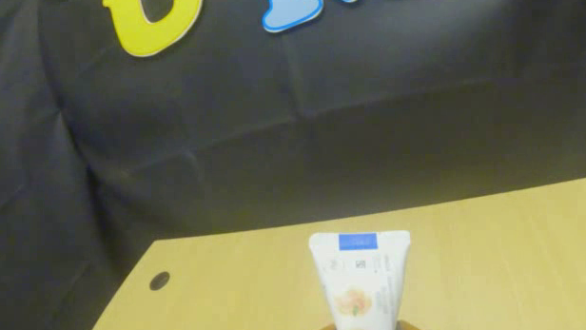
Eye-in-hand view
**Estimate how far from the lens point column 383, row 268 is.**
10.8 cm

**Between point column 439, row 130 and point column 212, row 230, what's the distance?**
58.7 cm

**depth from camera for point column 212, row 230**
74.8 cm

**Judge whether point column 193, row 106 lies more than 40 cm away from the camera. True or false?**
True

